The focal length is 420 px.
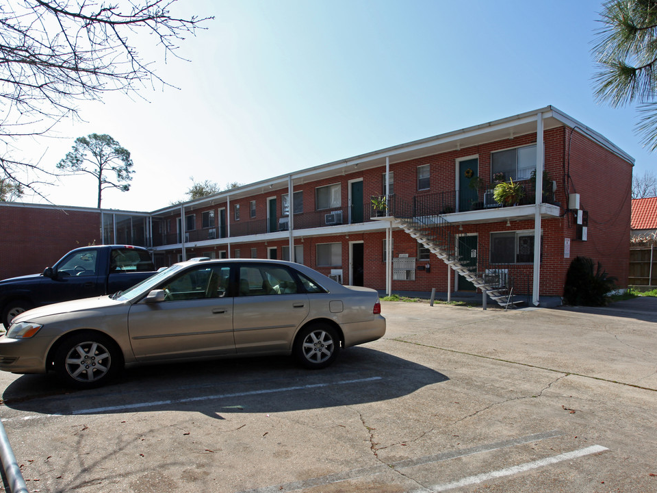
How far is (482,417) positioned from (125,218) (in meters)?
34.6

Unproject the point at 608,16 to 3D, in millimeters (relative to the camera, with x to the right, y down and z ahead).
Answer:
(4014, -3329, 6416)

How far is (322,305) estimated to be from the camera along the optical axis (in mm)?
5541

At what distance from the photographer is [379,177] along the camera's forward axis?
61.8ft

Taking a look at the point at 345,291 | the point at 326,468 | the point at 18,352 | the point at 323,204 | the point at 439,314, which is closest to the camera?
the point at 326,468

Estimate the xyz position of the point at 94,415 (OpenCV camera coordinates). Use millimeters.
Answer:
(-2236, 1613, 3861)

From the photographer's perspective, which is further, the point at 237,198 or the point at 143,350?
the point at 237,198

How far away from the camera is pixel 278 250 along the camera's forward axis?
24.3 metres

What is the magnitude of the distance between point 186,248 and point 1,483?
29279 mm

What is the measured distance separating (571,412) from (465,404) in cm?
96

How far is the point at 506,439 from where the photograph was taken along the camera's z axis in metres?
3.61

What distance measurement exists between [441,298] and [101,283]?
35.7 ft

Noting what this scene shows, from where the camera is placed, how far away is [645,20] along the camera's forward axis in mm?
6158

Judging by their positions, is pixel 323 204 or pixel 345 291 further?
pixel 323 204

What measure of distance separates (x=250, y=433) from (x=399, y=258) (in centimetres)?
1482

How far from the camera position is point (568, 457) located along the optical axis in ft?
10.9

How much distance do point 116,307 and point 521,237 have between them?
13.6m

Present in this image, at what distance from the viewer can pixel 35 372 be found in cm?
443

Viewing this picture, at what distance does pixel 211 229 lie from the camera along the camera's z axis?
28838mm

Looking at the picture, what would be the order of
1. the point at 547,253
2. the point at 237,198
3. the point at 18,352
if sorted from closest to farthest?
the point at 18,352
the point at 547,253
the point at 237,198

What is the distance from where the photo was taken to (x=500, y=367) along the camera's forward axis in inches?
234

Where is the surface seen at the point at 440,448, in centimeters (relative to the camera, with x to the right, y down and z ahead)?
(88, 160, 343)

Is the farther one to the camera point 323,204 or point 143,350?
point 323,204
